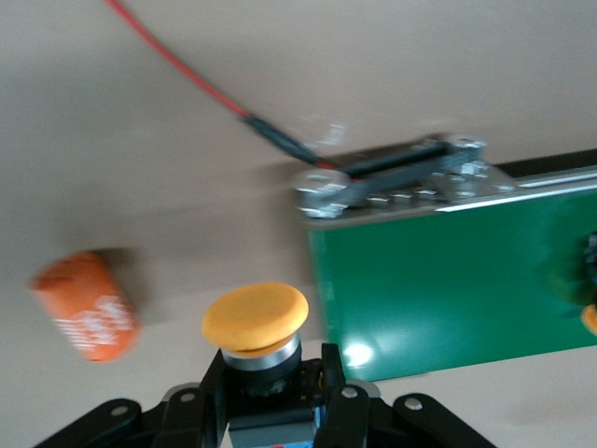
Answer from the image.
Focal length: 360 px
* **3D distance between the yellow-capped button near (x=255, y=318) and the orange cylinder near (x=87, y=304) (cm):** 19.9
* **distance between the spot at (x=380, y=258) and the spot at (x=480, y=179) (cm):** 8.3
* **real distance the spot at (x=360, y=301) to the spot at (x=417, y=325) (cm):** 5.0
